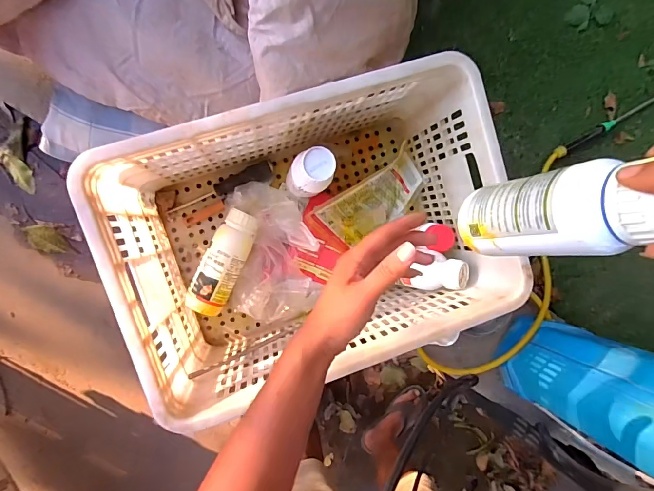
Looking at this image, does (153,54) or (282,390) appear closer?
(282,390)

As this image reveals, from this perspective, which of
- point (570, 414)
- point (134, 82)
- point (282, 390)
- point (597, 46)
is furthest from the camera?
point (597, 46)

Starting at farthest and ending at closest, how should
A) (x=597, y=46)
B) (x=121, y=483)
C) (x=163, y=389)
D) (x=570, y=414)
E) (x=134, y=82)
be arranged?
(x=121, y=483)
(x=597, y=46)
(x=570, y=414)
(x=134, y=82)
(x=163, y=389)

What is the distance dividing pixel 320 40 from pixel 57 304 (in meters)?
1.091

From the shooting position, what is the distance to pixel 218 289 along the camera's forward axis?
0.678 metres

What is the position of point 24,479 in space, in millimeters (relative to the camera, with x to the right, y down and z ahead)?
(-832, 642, 1060)

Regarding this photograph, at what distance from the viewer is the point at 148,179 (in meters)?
0.639

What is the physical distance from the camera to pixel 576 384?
25.17 inches

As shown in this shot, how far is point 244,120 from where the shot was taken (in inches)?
18.82

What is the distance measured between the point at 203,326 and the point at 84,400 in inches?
27.37

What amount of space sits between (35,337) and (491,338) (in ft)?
4.112

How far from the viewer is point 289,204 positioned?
2.319ft

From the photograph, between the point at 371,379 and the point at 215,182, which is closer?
the point at 215,182

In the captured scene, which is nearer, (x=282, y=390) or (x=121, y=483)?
(x=282, y=390)

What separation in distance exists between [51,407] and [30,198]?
60.8 centimetres

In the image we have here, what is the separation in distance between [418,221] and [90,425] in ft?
4.010

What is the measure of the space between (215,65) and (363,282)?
1.380 ft

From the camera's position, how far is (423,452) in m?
1.289

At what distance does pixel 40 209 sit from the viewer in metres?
1.115

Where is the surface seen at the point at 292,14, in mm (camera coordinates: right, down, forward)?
(-44, -296, 494)

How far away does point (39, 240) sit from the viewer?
1.096m

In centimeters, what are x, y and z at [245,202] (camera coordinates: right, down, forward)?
(-14.8, -7.8, 70.0)

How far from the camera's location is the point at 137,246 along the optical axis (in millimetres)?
566
